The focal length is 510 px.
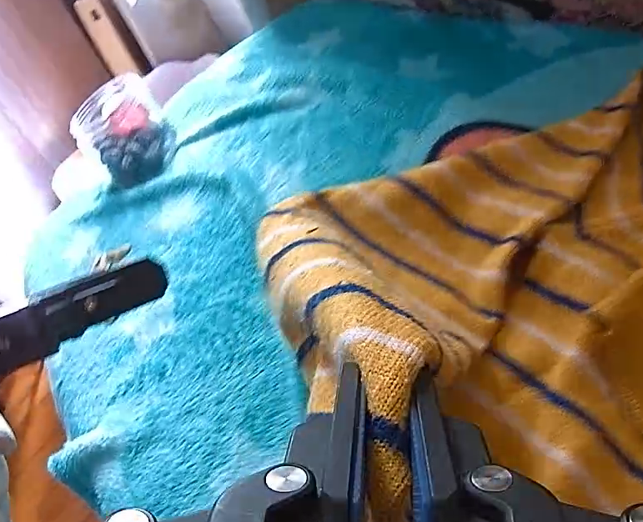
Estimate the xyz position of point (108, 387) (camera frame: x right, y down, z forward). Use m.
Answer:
(-0.130, 0.076, 0.285)

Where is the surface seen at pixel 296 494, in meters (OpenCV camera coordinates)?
(-0.004, 0.035, 0.072)

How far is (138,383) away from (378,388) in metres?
0.212

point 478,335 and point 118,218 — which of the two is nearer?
point 478,335

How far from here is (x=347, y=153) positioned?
33.5 cm

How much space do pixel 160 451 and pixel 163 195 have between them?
0.723 ft

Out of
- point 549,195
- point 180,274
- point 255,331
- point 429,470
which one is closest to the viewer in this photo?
point 429,470

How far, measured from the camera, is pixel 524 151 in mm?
239

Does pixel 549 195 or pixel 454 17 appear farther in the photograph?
pixel 454 17

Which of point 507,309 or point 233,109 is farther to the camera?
point 233,109

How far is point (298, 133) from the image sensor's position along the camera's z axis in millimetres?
372

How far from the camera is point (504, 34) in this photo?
1.181ft

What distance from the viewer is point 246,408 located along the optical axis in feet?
0.783

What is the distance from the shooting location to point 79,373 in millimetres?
305

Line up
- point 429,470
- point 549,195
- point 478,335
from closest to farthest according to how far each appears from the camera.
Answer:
point 429,470 < point 478,335 < point 549,195

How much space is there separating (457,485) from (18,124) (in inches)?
69.04

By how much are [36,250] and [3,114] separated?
4.176 feet

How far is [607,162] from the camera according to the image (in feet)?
0.734

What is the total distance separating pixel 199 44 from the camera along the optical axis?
1.096 m

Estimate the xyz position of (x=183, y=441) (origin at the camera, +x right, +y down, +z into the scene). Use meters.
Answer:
(-0.070, 0.089, 0.238)

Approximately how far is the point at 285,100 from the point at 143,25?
87.8cm

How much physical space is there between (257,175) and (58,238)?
22.2 centimetres

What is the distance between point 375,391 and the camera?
0.105 metres
